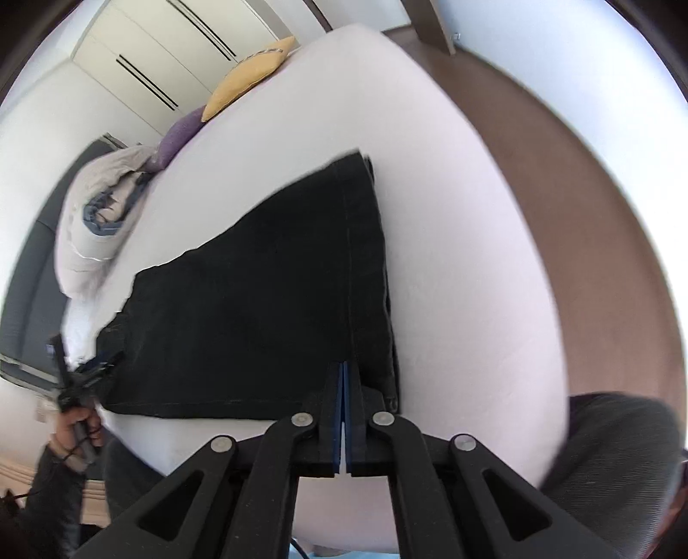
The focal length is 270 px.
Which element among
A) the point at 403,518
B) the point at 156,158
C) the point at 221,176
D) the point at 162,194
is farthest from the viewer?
the point at 156,158

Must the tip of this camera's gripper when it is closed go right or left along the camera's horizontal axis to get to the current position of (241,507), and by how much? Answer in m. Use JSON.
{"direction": "left", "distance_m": 0.024}

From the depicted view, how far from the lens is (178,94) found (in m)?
1.55

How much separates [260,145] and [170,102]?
244.1 centimetres

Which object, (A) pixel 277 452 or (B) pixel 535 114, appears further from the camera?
(B) pixel 535 114

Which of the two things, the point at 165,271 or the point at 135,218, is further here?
the point at 135,218

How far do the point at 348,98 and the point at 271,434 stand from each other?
17.61 inches

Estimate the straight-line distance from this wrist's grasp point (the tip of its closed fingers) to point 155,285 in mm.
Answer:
340

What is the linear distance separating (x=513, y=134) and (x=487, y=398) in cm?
117.7

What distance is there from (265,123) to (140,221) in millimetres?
666

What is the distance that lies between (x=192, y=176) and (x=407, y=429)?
71.4 centimetres

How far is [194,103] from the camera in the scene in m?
1.69

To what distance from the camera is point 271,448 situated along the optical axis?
6.3 cm

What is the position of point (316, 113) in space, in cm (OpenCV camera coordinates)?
(-4.4, -29.9, 36.2)

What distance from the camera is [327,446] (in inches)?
2.71

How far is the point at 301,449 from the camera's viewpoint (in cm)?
6.9

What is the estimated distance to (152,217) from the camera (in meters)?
0.64

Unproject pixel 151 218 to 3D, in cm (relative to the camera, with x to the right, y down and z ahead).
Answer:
(-59.8, -23.9, 64.4)

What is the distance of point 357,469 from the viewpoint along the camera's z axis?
2.53 inches

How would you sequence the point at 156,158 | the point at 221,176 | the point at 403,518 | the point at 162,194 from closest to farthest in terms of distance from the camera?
the point at 403,518 < the point at 221,176 < the point at 162,194 < the point at 156,158

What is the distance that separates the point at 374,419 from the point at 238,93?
3.644 ft

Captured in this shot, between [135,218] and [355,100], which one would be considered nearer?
[355,100]

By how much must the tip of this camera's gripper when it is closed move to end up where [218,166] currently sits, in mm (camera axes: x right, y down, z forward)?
(-266, -308, 341)

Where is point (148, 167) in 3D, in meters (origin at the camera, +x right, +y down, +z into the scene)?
(-0.991, -0.649, 0.965)

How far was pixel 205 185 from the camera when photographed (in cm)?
45.9

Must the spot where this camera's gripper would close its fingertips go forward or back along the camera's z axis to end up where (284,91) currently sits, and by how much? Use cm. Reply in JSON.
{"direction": "forward", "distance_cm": 38.4}

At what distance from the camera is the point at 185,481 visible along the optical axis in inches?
1.86
